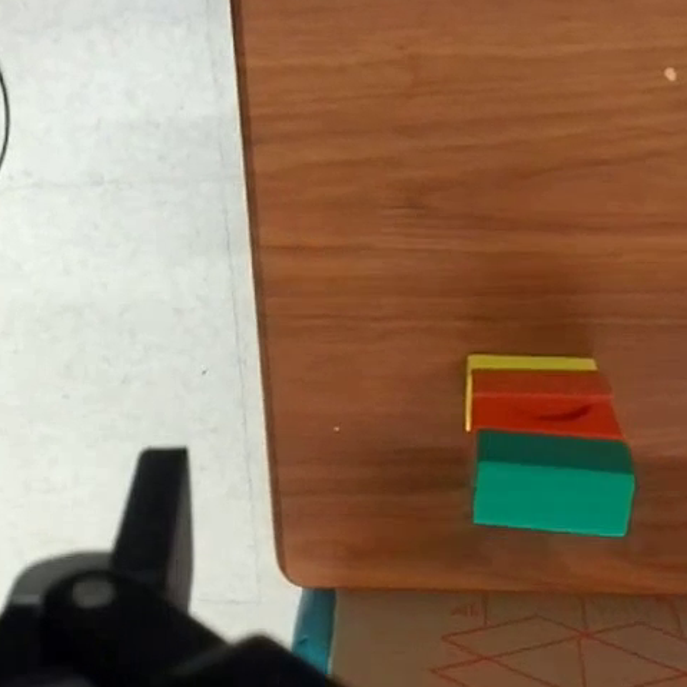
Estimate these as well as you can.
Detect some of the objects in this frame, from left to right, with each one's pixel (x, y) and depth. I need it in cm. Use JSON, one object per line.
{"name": "green block", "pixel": [521, 481], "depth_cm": 43.6}
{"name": "red block", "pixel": [553, 402], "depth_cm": 47.8}

